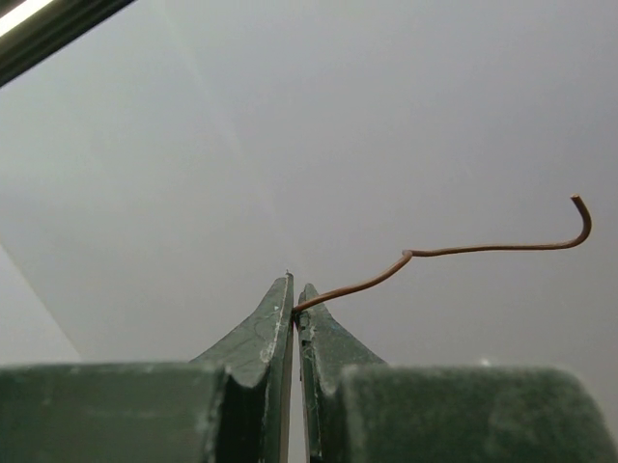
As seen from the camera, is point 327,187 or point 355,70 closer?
point 355,70

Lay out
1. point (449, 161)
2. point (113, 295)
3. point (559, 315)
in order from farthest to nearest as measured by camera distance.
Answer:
point (113, 295)
point (559, 315)
point (449, 161)

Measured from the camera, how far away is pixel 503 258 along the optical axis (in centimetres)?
58.9

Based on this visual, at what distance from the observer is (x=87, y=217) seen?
2.013 feet

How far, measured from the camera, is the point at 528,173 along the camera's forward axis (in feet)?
1.822

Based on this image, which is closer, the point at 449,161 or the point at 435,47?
the point at 435,47

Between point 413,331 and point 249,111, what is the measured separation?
0.397m

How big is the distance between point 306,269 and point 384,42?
0.322 metres

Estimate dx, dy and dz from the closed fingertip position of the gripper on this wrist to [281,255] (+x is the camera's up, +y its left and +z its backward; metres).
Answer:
(-0.016, 0.036, -0.463)

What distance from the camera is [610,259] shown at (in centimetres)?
57.8

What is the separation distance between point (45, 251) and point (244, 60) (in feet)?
1.370

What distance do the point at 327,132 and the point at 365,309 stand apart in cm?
26.3

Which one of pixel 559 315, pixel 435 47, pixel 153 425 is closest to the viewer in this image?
pixel 153 425

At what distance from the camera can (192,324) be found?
650mm

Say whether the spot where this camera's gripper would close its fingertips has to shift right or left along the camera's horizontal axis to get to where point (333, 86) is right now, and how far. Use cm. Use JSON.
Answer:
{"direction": "right", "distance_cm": 3.6}

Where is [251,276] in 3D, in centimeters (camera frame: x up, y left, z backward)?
(-6.7, 8.6, -62.4)

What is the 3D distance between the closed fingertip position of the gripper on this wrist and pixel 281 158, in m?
0.444

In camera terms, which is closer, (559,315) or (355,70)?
(355,70)

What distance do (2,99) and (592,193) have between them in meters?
0.818

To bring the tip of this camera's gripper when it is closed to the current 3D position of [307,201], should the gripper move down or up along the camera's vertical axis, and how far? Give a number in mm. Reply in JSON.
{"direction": "up", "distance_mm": 62}

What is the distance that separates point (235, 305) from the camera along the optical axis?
2.092 ft

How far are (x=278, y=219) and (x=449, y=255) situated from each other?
248 millimetres

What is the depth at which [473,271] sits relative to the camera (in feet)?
1.958

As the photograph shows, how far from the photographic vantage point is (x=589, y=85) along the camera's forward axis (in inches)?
20.52

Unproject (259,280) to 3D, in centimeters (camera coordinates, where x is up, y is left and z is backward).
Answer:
(-7.3, 7.5, -62.5)

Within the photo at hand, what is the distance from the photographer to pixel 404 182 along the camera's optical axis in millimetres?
571

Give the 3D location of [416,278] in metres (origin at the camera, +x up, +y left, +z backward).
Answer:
(-0.068, -0.156, -0.607)
